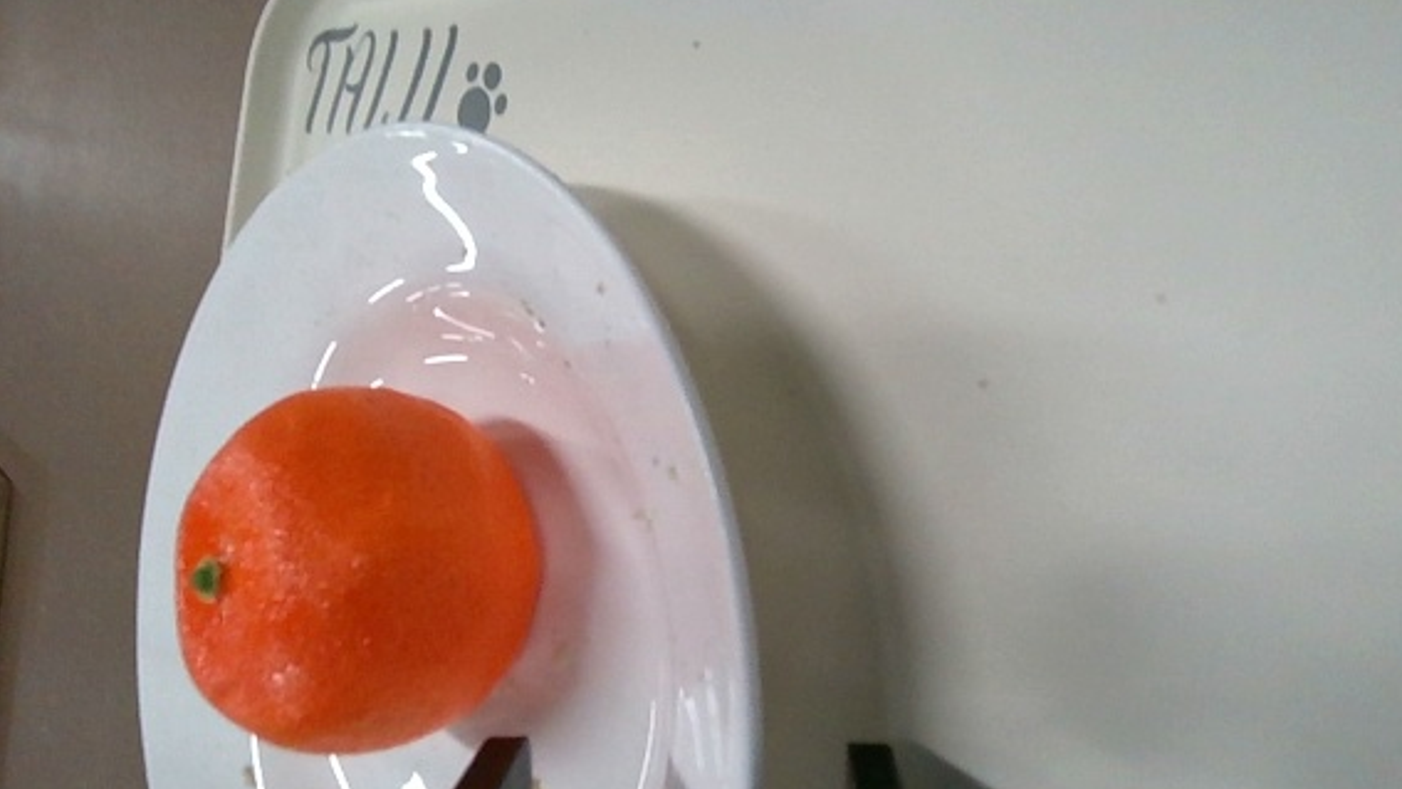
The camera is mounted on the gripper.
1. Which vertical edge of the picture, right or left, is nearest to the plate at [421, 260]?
Left.
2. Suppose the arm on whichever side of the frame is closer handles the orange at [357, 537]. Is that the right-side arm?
No.
